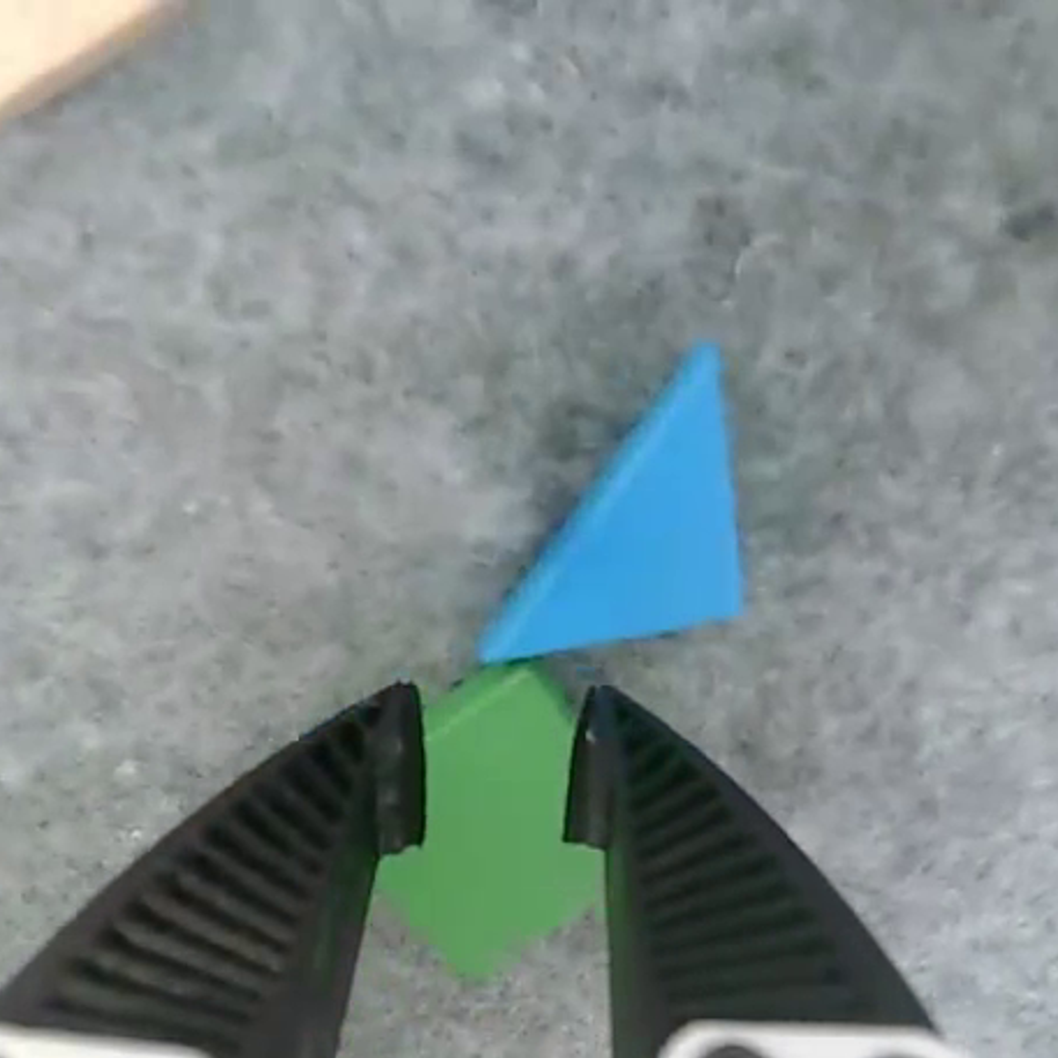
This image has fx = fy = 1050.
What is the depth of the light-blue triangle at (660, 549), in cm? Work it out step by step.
True size ≈ 2.5 cm
Edge pixels: (587, 496), (740, 608)
Apparent size = √((740 - 587)² + (608 - 496)²) = 190 px
Depth = focal length · true size / apparent size = 1050 · 2.5 / 190 = 13.8 cm
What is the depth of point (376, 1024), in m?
0.169
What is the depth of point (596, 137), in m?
0.123
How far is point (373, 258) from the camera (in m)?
0.127
